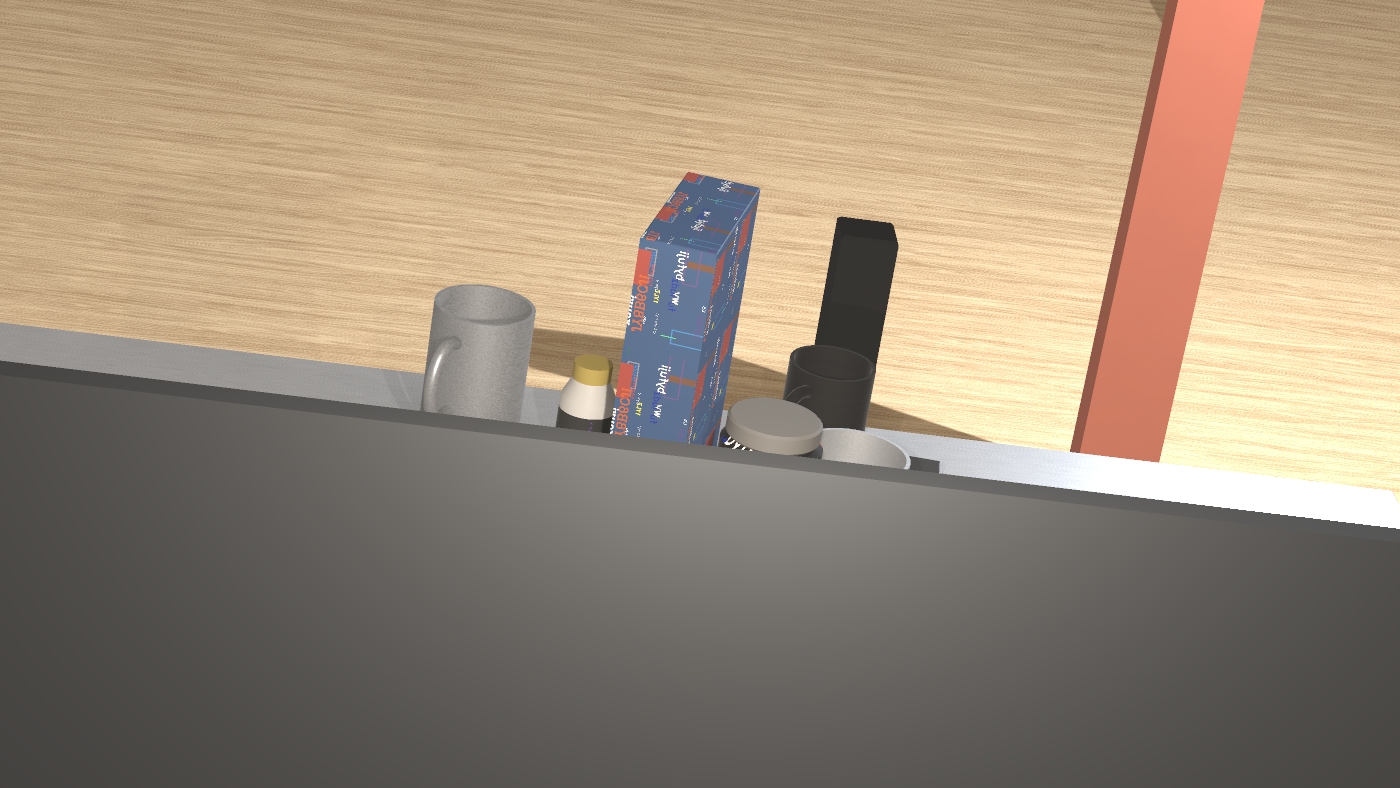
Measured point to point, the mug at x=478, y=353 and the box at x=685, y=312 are 0.20 metres apart.
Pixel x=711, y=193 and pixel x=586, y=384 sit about 0.17 metres from each other.
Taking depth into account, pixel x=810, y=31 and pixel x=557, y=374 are 1.65 metres apart.
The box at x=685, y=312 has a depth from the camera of 2.53 metres.
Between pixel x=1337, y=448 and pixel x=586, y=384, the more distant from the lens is pixel x=1337, y=448.
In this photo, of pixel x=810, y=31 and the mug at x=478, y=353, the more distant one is pixel x=810, y=31.
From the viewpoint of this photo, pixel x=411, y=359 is 4.42 metres away.
